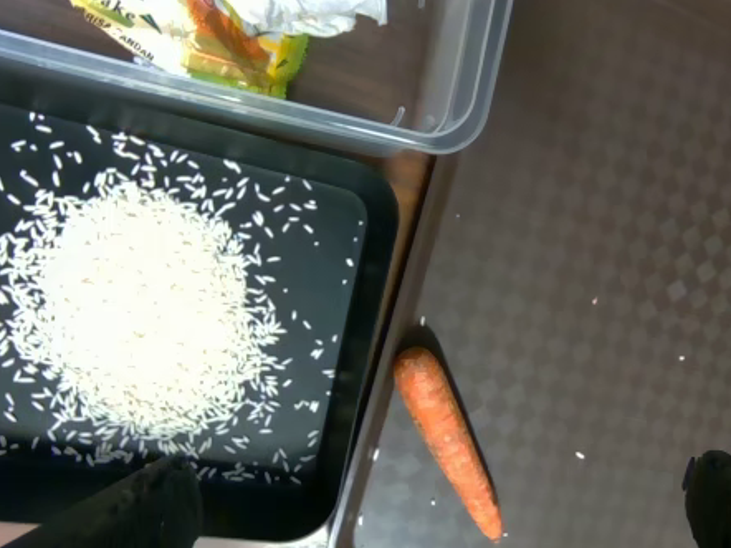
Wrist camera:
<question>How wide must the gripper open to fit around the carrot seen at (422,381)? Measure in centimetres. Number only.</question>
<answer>2.3</answer>
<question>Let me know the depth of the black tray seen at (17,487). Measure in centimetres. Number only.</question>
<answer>25.2</answer>
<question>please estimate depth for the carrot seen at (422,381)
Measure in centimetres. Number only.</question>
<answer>28.6</answer>
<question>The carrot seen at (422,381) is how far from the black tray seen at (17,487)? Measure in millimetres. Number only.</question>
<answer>200</answer>
